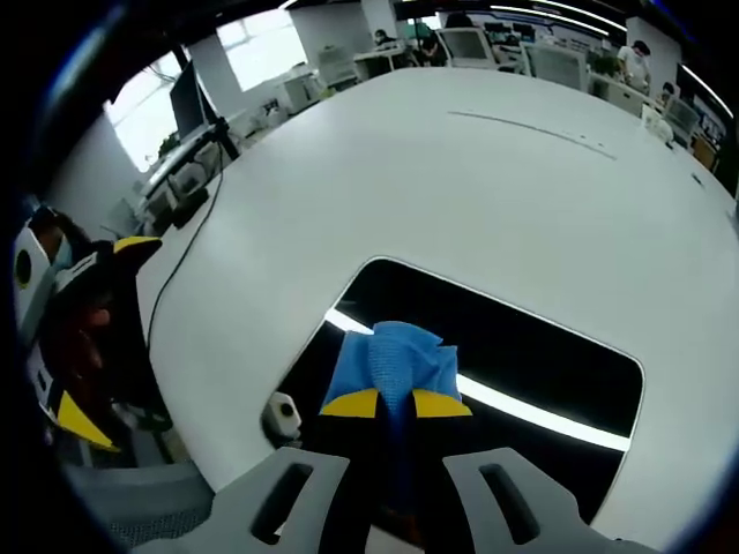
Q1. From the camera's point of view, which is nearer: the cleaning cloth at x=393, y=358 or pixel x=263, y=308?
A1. the cleaning cloth at x=393, y=358

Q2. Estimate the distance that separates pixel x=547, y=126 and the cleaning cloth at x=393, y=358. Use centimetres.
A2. 43.0 centimetres

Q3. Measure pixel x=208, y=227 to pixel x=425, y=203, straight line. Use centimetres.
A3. 32.6 centimetres

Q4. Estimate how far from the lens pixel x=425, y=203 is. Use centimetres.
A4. 21.2 centimetres

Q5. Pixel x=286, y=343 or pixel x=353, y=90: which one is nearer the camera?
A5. pixel x=286, y=343

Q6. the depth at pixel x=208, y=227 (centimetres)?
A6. 30.3 centimetres

